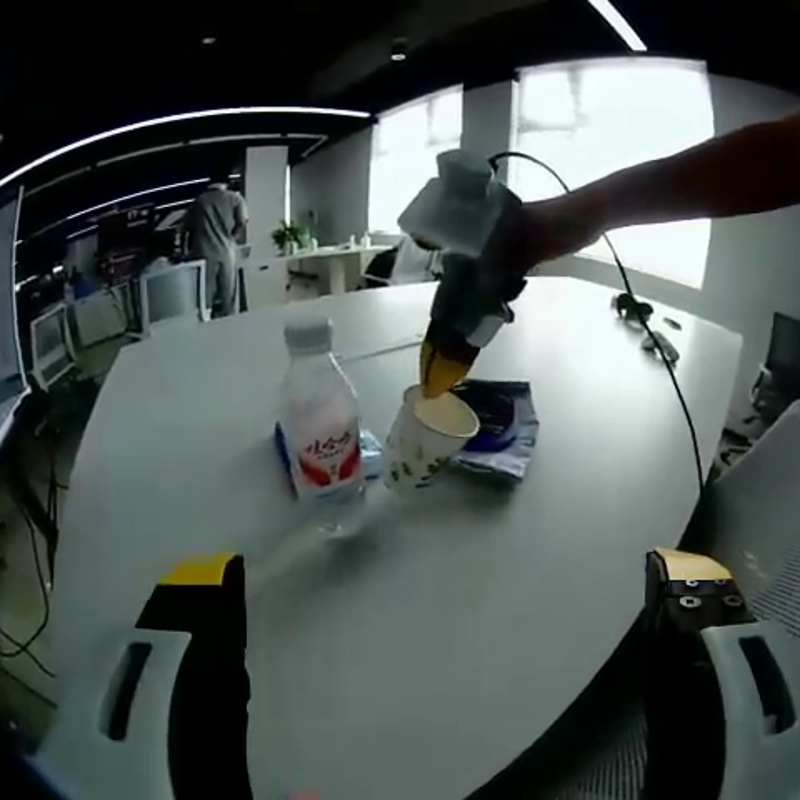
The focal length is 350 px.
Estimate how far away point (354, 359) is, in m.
0.62
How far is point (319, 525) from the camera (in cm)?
27.6
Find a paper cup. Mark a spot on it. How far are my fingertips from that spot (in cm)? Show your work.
Where the fingertips would meet: pixel (427, 546), depth ≈ 12.4 cm
Paper cup: pixel (430, 429), depth ≈ 26.3 cm
Forward = object depth - fingertip depth = 26.3 - 12.4 = 13.9 cm
Right of the fingertips ≈ 0.0 cm
Down from the fingertips ≈ -3.6 cm
Straight-line distance = √(forward² + right² + down²) = √(13.9² + 0.0² + (-3.6)²) = 14.4 cm
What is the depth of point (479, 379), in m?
0.56
